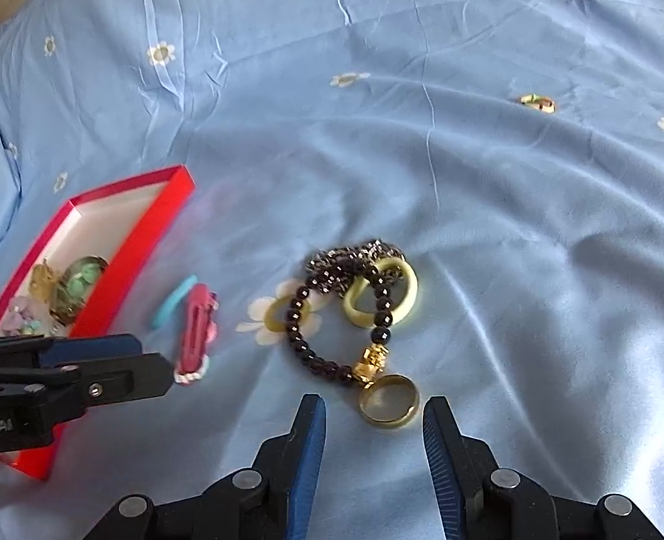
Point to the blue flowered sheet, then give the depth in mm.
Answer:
(582,265), 155 mm

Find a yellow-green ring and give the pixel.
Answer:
[410,295]

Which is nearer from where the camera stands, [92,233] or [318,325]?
[318,325]

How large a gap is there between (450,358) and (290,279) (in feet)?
0.351

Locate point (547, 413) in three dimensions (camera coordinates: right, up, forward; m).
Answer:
(0.074, -0.049, 0.112)

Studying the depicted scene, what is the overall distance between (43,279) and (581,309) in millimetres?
433

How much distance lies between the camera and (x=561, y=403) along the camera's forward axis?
11.2cm

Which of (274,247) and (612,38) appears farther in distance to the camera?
(612,38)

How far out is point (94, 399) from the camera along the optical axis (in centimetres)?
12.6

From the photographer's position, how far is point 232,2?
0.471 metres

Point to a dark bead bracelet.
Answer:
[327, 334]

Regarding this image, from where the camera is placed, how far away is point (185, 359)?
0.610 ft

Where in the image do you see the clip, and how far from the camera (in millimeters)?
(198, 337), 196 millimeters

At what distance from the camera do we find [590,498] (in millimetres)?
83

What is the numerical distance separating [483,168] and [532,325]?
11.0 cm

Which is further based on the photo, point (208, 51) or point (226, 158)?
point (208, 51)

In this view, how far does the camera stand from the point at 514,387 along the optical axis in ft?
0.416

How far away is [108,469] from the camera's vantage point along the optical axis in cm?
15.3

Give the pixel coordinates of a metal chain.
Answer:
(355, 255)

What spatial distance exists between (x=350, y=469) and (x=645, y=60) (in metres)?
0.480

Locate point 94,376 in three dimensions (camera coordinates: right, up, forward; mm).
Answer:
(-94, -39, 127)

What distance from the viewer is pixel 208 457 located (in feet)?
0.461

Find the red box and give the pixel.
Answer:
[135, 246]
